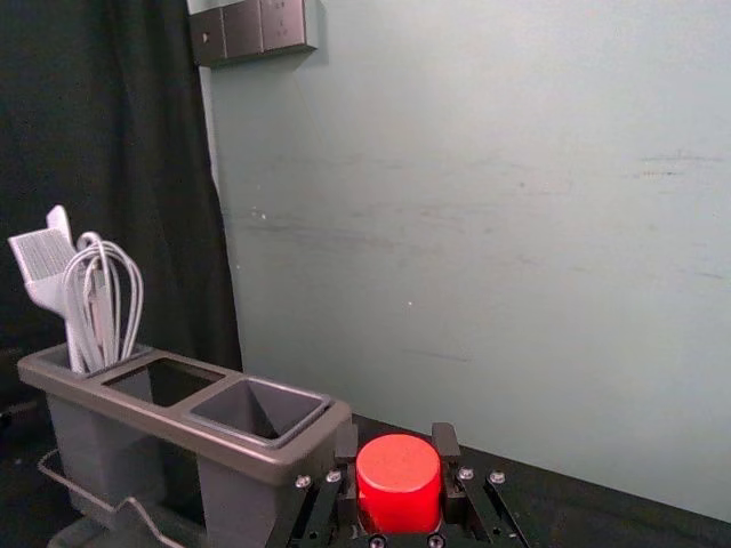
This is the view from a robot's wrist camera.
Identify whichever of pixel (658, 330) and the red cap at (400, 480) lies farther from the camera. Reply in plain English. Pixel (658, 330), I'd say.
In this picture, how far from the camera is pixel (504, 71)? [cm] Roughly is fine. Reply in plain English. About 62 centimetres.
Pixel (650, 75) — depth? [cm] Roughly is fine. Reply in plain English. Maybe 54 centimetres.
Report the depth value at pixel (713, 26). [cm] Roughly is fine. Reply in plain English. Looks like 50 centimetres.
